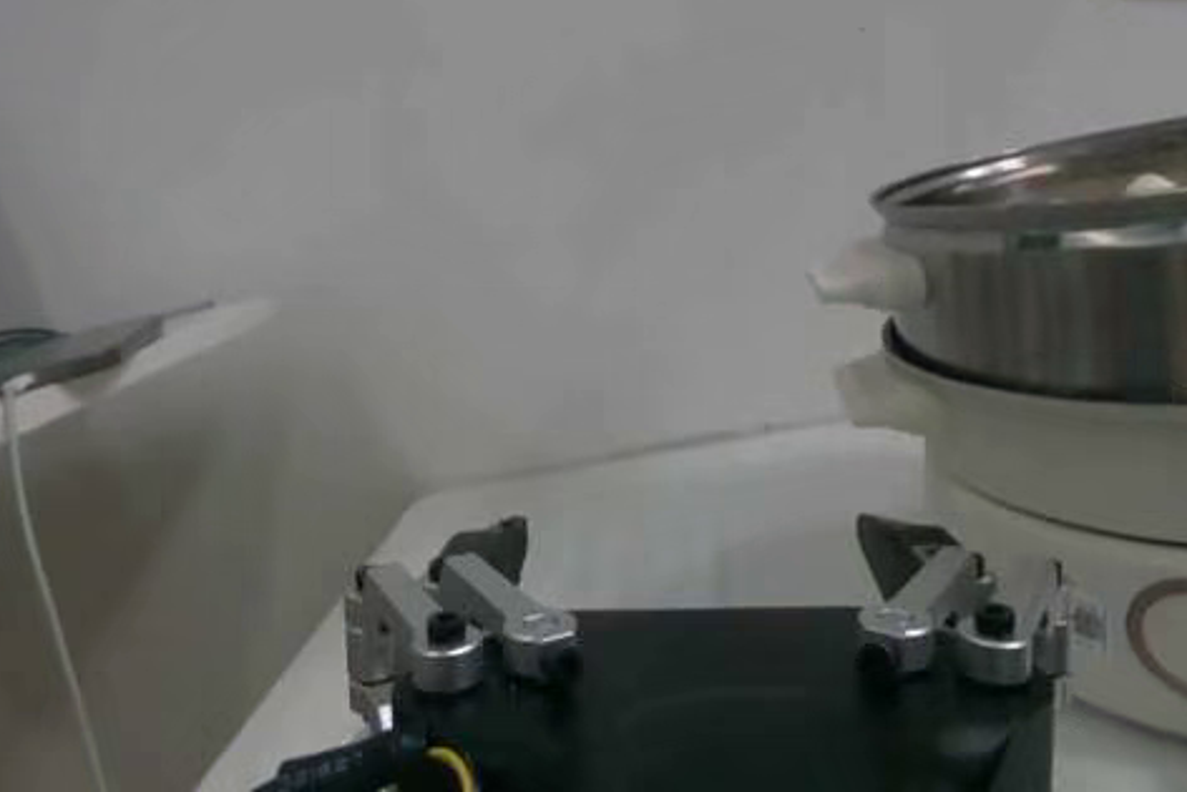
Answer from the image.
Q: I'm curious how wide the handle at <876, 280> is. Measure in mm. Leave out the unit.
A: 53
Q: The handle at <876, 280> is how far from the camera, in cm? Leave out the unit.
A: 36.3
